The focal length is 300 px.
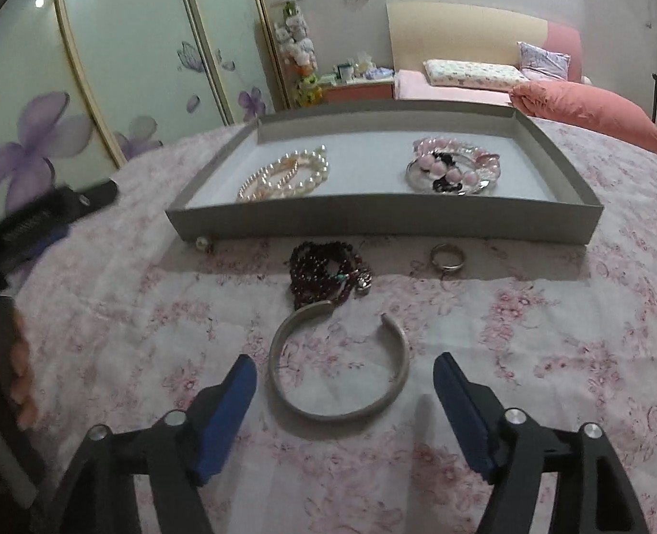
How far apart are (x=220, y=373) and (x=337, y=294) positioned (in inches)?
3.14

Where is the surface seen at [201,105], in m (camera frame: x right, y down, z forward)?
(-0.663, -0.838, 1.262)

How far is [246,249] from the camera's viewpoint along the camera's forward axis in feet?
0.697

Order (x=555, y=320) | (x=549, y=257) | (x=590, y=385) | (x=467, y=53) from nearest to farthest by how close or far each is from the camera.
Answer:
(x=590, y=385) < (x=555, y=320) < (x=549, y=257) < (x=467, y=53)

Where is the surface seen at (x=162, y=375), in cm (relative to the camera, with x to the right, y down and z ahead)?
(-10.2, 6.4, 15.0)

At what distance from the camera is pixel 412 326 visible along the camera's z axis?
144 mm

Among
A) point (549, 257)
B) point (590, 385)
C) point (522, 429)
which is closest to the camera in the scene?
point (522, 429)

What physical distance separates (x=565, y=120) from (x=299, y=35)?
5.681ft

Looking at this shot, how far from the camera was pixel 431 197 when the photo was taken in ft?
0.525

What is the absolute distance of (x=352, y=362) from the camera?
137mm

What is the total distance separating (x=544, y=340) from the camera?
0.392ft

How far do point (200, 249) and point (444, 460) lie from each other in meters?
0.220

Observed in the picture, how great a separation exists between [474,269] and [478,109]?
238mm

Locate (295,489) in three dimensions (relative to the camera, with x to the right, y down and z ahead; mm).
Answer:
(-16, 94, 99)

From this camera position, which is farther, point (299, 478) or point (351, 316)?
point (351, 316)

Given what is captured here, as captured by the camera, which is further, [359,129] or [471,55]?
[471,55]

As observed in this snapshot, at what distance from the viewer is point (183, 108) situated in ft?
3.748

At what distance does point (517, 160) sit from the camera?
23.5 cm

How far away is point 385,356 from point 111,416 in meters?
0.179

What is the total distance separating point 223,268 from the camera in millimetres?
203

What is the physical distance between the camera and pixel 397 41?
1.584 meters

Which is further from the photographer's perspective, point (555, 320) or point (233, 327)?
point (233, 327)

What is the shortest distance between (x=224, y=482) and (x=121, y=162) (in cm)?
109.1
